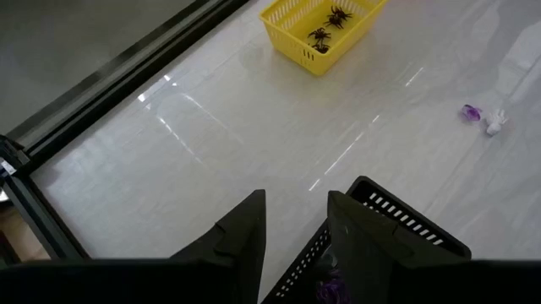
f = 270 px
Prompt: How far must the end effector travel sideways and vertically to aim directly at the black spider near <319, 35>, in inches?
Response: right 2.3 inches / up 3.3 inches

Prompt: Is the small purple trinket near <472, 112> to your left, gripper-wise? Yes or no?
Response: no

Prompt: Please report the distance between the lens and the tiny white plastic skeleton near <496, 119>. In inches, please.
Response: 12.9 inches

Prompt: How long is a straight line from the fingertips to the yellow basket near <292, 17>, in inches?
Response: 14.3 inches

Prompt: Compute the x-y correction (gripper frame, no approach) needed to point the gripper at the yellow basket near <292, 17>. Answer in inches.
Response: right 0.6 inches / up 4.3 inches

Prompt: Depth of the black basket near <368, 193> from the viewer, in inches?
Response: 10.5 inches

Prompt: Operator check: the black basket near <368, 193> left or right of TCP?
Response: right

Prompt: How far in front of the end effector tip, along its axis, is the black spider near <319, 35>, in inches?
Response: 13.4 inches

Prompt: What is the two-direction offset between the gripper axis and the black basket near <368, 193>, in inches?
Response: right 3.3 inches / down 2.8 inches

